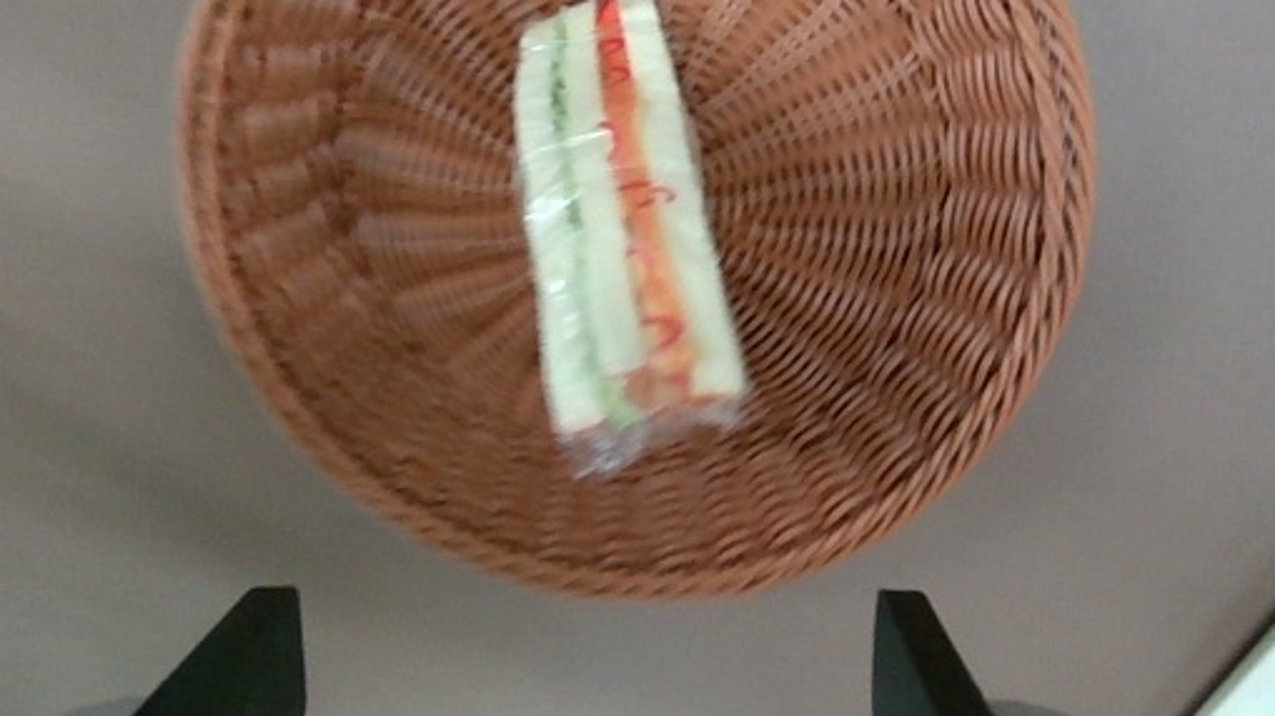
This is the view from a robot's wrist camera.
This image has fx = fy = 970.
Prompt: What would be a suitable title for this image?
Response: Wrapped Sandwich in a Woven Basket

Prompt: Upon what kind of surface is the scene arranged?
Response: The scene is arranged on a plain, grey surface.

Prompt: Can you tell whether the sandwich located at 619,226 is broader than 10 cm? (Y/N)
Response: N

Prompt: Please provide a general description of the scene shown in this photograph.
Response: A round, brown woven basket rests on a plain grey surface and holds what appears to be a sandwich in clear plastic wrapping, with pale layers and green and orange-red fillings. Two dark gripper fingers are visible at the bottom edge of the image. A pale object is partly visible in the lower right corner.

